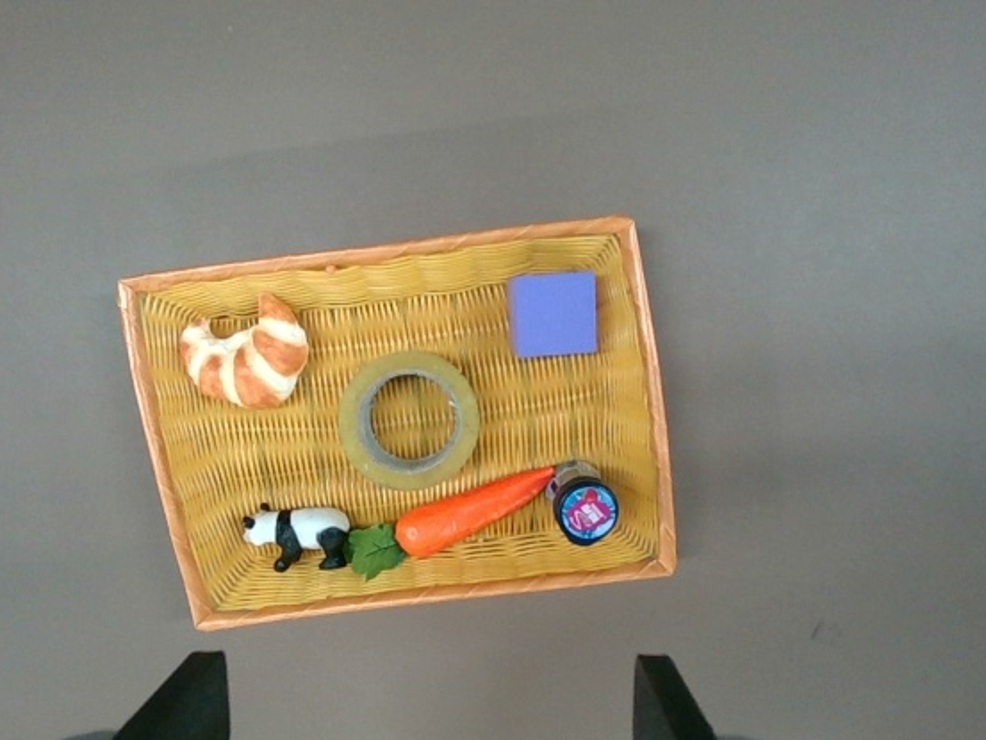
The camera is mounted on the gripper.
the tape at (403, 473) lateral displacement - 5 cm to the left
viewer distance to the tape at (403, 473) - 55 cm
